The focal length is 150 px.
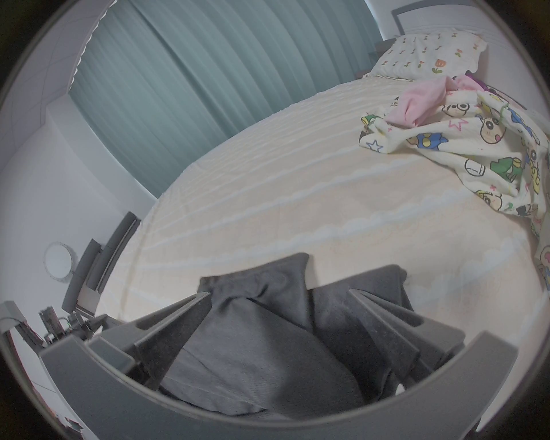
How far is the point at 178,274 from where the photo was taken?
0.741ft

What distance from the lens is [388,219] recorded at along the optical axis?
0.397 feet

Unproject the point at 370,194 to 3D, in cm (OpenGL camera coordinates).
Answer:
(10.8, 2.9, -14.8)

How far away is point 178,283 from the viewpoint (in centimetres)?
21.1

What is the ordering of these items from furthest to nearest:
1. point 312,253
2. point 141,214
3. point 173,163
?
1. point 141,214
2. point 173,163
3. point 312,253

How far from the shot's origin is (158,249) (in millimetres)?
346

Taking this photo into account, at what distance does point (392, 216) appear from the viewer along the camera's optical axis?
0.120 metres

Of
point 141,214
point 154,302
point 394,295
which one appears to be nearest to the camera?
point 394,295

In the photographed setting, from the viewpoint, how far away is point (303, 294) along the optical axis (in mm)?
105

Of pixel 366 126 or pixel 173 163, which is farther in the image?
pixel 173 163

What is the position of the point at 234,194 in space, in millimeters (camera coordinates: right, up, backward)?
(-85, 53, -306)

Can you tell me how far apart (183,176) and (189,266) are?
37.33 inches

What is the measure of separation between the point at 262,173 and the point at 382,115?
10.21 inches

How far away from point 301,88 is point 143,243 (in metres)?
1.471

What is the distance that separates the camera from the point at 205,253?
22.6 centimetres

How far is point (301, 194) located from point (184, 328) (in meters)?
0.191

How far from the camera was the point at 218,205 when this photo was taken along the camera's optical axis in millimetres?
310

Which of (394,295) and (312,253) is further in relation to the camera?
(312,253)

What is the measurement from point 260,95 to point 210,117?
0.512m

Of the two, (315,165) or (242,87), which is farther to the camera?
(242,87)

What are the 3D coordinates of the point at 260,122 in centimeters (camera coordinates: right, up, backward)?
(-9.3, 63.5, -85.4)

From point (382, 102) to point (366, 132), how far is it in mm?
241

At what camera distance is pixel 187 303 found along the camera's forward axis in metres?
0.068
